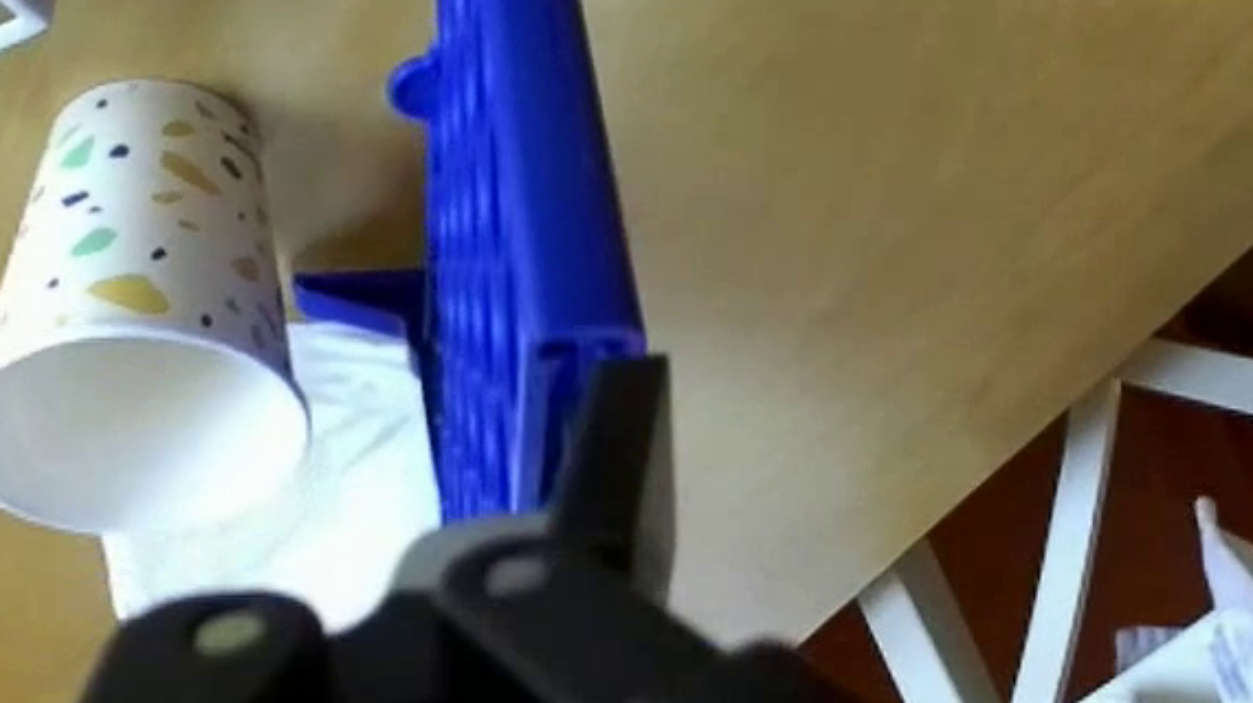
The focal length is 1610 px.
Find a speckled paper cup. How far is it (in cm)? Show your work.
Position in the image: (128, 418)
Endpoints: (69, 103), (145, 529)
Span in the image = √((145 - 69)² + (529 - 103)²) = 433 px
Real span ≈ 12.4 cm
Distance = focal length · real span / span in the image = 1610 · 12.4 / 433 = 46.1 cm
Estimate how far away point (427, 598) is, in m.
0.114
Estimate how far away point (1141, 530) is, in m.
0.812
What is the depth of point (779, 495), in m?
0.700
